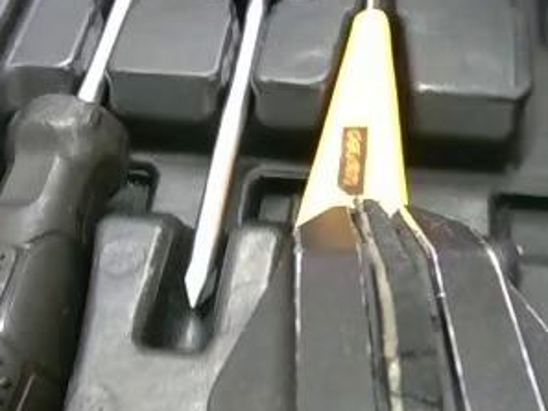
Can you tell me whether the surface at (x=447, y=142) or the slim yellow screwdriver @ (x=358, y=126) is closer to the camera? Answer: The slim yellow screwdriver @ (x=358, y=126).
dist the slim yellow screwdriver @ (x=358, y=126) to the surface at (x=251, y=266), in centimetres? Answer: 2.6 centimetres.
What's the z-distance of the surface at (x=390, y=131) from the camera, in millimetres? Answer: 107 millimetres.
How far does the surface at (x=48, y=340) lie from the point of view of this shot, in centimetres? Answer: 10.0 centimetres.
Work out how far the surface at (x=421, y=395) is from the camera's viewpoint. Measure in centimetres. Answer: 5.8 centimetres.
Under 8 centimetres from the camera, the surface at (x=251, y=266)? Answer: Nope.
